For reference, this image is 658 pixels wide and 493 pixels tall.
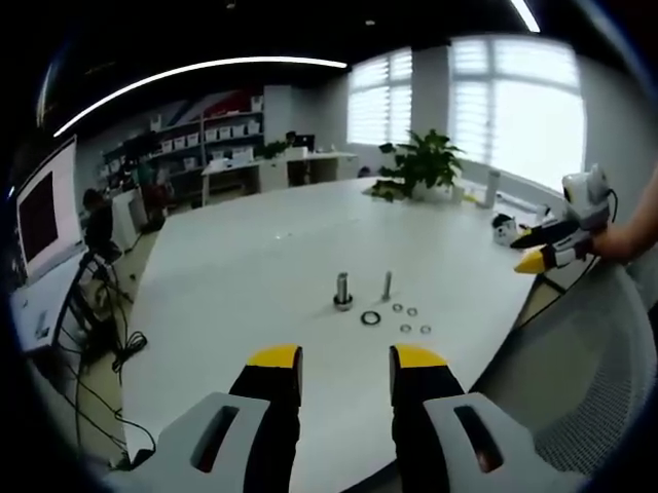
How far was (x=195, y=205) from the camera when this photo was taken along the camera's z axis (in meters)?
2.85

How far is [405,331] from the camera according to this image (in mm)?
335

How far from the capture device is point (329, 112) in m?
4.45

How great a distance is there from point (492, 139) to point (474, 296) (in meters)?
2.34

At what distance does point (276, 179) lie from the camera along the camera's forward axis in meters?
2.94

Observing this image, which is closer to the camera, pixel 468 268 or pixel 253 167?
pixel 468 268

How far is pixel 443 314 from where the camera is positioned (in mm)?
363

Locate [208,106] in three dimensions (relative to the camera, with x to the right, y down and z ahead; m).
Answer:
(-3.246, -3.495, 3.600)

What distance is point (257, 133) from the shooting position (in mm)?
4470

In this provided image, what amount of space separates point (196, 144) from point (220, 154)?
69.6 cm

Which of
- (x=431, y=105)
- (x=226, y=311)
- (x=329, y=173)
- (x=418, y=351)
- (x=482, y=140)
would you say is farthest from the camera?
(x=329, y=173)

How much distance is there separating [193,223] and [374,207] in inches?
30.37

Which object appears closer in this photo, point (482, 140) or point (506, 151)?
point (506, 151)

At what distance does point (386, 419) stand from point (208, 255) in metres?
0.58

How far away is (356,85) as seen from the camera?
3.46 meters

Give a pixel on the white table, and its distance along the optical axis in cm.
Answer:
(238, 267), 49.2 cm

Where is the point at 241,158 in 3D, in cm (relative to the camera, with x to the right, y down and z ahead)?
(-159.7, -145.4, 291.9)

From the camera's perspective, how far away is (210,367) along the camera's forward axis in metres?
0.25
